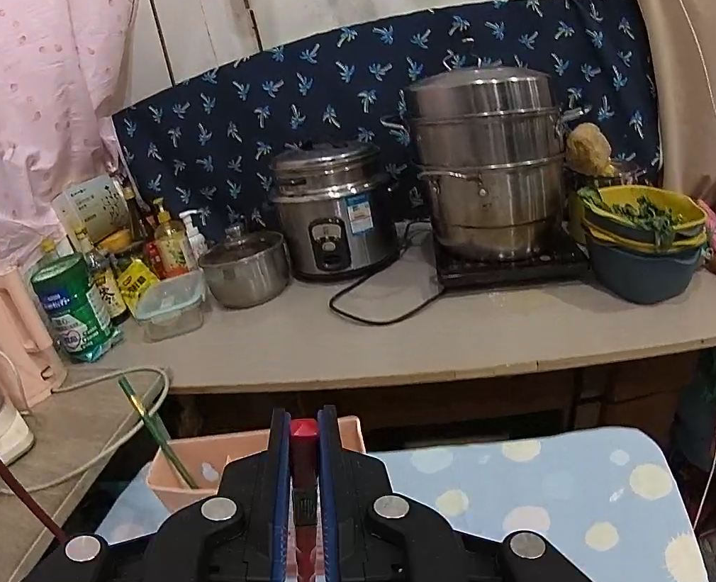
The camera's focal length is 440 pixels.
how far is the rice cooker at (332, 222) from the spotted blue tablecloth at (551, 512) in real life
62.8 centimetres

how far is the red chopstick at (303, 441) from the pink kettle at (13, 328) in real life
72.5 centimetres

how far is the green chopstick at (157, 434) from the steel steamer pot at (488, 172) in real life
58.3 centimetres

